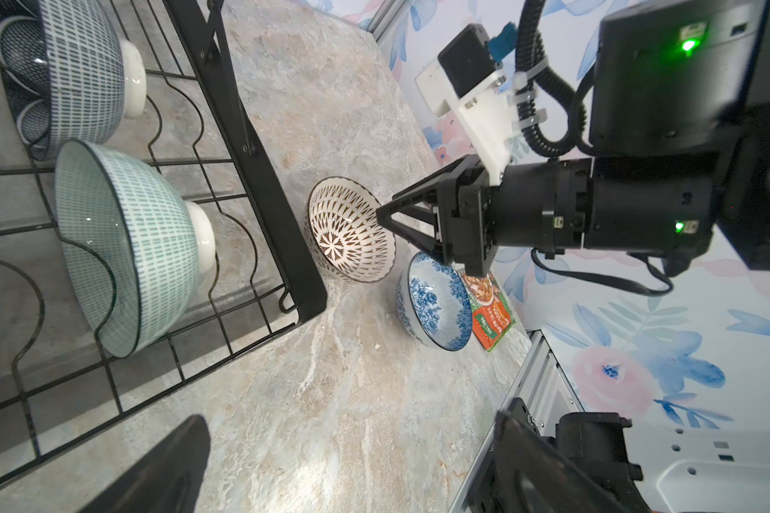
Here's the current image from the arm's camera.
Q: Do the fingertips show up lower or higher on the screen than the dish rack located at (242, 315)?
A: Lower.
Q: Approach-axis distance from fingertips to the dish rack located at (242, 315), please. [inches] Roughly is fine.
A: 6 in.
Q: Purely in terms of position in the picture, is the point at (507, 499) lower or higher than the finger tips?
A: Lower.
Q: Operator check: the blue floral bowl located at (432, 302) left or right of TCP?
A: Right.
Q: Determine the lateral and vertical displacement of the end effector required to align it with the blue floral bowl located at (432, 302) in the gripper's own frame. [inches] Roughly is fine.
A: Right by 4 in and down by 6 in.
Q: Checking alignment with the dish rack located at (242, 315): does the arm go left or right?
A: Left.
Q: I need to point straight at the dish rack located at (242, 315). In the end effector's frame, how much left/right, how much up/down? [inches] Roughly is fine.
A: Left by 4 in and down by 3 in.
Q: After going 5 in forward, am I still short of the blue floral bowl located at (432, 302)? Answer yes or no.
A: Yes.
